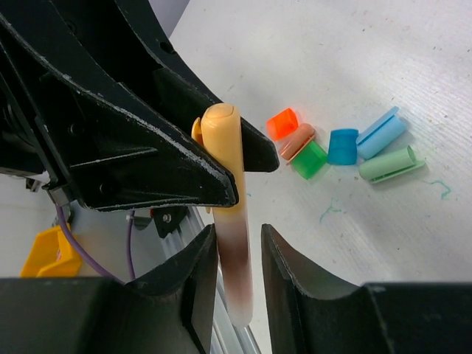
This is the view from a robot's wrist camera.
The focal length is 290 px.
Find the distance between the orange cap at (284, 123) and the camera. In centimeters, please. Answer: about 30.5 cm
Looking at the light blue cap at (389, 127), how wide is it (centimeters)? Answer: about 2.1 cm
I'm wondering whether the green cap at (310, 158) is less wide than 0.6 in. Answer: nope
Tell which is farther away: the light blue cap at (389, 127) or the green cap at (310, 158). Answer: the green cap
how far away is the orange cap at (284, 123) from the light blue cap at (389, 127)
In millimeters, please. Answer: about 109 mm
